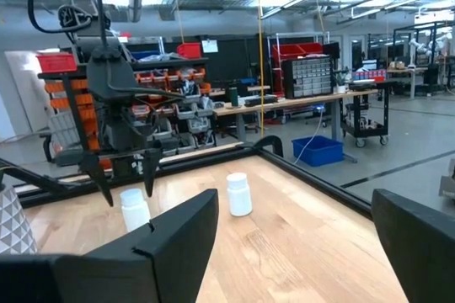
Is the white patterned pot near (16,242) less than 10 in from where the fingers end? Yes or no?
no

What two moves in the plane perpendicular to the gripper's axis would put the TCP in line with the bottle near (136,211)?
left by 23 cm / down by 20 cm

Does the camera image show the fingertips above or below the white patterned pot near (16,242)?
above

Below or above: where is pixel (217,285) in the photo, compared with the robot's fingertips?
below

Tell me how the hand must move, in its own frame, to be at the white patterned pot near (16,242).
left by 35 cm / down by 19 cm / forward by 20 cm

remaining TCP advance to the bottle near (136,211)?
approx. 29 cm

